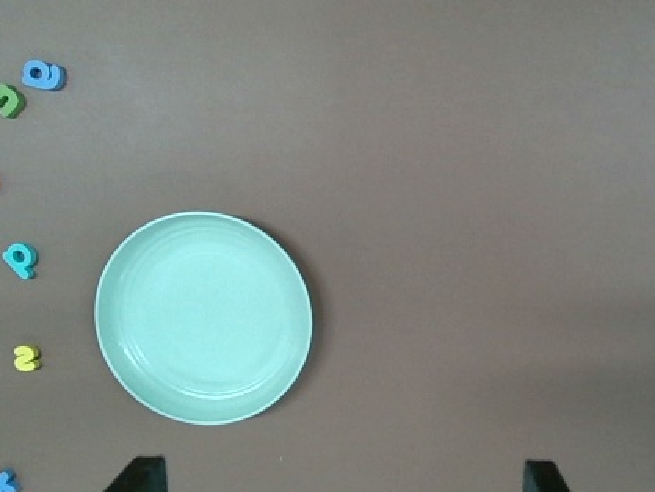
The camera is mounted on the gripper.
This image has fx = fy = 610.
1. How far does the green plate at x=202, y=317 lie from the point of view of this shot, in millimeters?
Maybe 585 millimeters.
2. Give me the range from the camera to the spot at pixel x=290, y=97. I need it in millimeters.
The depth is 553 millimeters.
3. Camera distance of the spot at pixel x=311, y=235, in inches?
22 inches from the camera.
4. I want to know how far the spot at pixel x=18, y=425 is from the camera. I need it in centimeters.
Around 63 centimeters.
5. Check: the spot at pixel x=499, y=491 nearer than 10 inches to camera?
no
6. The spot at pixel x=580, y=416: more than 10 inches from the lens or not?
yes
